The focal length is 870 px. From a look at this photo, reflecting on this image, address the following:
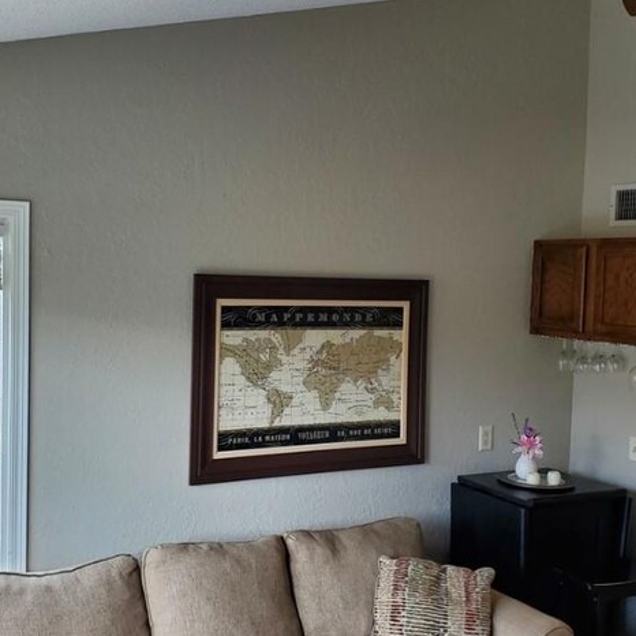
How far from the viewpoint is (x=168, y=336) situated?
322 cm

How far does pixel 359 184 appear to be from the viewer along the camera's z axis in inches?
141

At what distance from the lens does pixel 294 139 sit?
11.3ft

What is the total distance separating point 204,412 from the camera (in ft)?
10.8

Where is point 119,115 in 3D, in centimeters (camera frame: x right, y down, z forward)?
(-71, -73, 310)

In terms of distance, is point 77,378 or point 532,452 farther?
point 532,452

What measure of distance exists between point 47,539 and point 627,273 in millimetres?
2448

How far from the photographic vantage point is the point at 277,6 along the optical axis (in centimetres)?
315

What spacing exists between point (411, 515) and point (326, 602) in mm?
752

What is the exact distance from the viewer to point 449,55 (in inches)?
148

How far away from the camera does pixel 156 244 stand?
3187 millimetres

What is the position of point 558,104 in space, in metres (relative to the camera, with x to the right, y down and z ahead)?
(1.11, -0.99, 4.05)

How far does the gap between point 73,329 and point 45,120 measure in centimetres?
73

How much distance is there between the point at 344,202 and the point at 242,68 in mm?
669

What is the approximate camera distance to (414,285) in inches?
146

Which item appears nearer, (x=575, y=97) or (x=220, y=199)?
(x=220, y=199)

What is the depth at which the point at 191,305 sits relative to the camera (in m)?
3.26

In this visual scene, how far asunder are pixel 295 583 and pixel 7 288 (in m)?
1.48

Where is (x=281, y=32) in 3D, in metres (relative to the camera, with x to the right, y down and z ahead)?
(-0.14, -1.11, 3.38)

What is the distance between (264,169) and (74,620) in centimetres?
177
